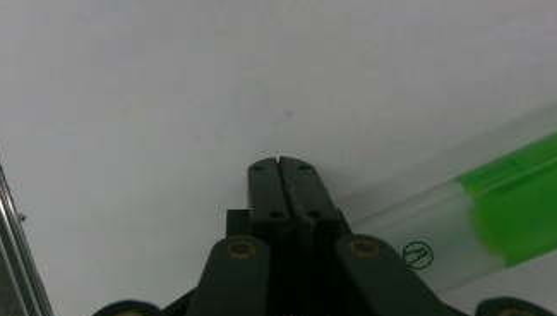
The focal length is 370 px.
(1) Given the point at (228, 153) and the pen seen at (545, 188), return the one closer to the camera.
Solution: The pen seen at (545, 188).
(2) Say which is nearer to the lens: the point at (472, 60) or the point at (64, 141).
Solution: The point at (472, 60).
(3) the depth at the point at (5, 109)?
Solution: 136 mm.
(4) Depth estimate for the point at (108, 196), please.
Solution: 132 mm.
